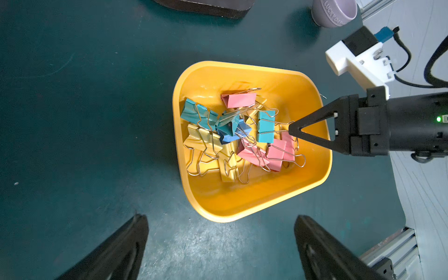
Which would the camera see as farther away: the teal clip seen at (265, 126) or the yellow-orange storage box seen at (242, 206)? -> teal clip
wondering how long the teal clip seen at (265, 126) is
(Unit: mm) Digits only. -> 50
